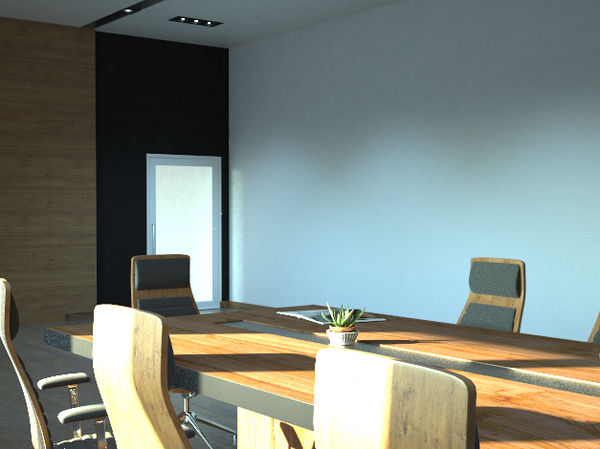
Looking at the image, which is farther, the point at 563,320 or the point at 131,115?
the point at 131,115

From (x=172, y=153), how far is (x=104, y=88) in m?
1.30

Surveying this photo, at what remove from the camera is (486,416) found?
8.09 ft

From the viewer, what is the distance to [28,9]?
9557 mm

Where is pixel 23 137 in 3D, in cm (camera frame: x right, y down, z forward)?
(-335, -106, 1009)

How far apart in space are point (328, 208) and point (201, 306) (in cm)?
260

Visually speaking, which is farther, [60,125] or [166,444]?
[60,125]

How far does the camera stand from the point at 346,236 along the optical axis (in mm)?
10211

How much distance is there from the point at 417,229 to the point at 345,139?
1562 millimetres

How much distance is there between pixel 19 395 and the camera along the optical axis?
6228 millimetres

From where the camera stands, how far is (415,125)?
9.33m

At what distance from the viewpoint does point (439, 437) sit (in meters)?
1.41

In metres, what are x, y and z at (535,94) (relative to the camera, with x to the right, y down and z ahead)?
(2.21, -1.23, 8.17)

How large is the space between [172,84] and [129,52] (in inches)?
29.7

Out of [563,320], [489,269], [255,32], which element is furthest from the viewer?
[255,32]

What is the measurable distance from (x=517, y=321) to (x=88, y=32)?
25.3ft

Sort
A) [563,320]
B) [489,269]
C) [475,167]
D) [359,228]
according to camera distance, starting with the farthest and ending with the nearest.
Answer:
[359,228] → [475,167] → [563,320] → [489,269]

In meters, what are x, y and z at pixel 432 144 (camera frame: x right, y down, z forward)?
(1.40, -0.85, 9.16)

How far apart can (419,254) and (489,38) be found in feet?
7.76

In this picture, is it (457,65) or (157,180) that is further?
(157,180)

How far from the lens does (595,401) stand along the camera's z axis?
8.76 feet

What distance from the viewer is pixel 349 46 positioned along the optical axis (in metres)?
10.1

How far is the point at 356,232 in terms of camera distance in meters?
10.1
